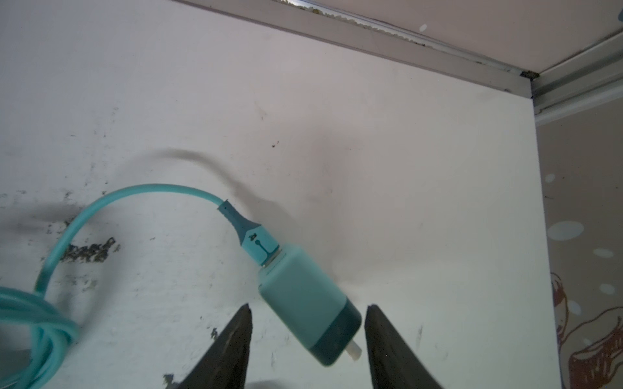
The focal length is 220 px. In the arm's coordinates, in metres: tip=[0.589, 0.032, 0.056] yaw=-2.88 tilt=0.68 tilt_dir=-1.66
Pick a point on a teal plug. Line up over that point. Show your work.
Teal plug: pixel (303, 296)
Going straight down, the gripper lands at: (309, 314)
Error right in the picture ≈ -0.003 m
Error up in the picture ≈ 0.007 m
Picture right, in the arm's axes = (cos(yaw), sin(yaw)) = (cos(-2.88), sin(-2.88)) = (-0.966, -0.259)
Picture up, in the arm's axes = (-sin(yaw), cos(yaw)) = (0.259, -0.966)
Move = error right × picture right + error up × picture up = -0.003 × (-0.966, -0.259) + 0.007 × (0.259, -0.966) = (0.005, -0.006) m
Goal = tip + move = (0.589, 0.032) + (0.005, -0.006) = (0.594, 0.026) m
Length of the move = √(0.005² + (-0.006)²) = 0.008 m
Lined up to begin with (within 0.02 m)? 0.008 < 0.02, so yes
